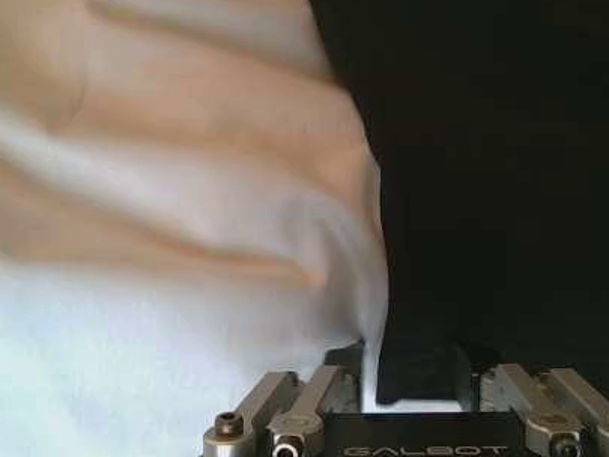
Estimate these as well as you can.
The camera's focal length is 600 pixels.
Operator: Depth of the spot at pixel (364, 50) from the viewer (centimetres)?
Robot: Approx. 27.8 cm
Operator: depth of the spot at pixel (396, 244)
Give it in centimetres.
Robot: Approx. 21.0 cm
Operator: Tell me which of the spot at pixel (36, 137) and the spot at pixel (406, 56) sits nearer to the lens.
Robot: The spot at pixel (36, 137)
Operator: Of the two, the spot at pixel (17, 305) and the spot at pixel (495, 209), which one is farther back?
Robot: The spot at pixel (495, 209)
